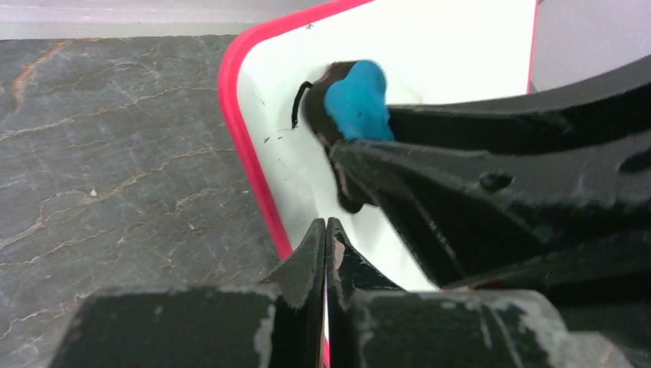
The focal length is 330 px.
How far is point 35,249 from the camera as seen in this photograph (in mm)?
236

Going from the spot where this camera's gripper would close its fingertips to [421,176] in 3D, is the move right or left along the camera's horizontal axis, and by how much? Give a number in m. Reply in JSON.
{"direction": "right", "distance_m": 0.035}

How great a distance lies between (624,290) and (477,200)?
0.131 ft

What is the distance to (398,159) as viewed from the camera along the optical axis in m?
0.125

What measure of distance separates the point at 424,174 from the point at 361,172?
0.127 ft

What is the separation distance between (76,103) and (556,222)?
35.0cm

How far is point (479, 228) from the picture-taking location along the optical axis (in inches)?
4.61

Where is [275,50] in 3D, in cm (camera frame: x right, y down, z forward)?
(-2.2, -5.3, 13.1)

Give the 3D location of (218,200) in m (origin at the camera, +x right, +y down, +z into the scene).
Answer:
(-0.105, 0.014, 0.308)

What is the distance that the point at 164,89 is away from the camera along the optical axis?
1.063 feet

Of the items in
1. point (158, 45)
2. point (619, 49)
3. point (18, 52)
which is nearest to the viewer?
point (18, 52)

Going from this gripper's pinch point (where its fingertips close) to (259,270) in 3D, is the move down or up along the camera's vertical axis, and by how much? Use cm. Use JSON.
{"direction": "down", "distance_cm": 5.9}

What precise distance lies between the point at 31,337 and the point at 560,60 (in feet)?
2.962

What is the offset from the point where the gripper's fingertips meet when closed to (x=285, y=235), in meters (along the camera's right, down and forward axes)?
(-0.020, 0.005, 0.007)

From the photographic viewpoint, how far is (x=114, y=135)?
288 mm

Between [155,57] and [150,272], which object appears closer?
[150,272]

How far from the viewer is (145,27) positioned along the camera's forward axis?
33.9 cm

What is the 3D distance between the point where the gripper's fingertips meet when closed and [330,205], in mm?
25

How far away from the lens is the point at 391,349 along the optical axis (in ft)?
0.102

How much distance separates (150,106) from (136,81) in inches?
1.13

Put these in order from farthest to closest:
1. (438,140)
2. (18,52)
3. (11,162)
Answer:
(18,52) → (11,162) → (438,140)

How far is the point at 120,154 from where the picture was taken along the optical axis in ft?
0.933

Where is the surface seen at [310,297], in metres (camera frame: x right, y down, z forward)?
(-0.004, 0.023, 0.069)

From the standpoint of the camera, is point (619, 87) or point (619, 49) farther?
point (619, 49)

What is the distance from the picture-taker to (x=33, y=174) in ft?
0.825

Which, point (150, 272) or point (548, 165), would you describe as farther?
point (150, 272)

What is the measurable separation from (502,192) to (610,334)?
1.96 inches
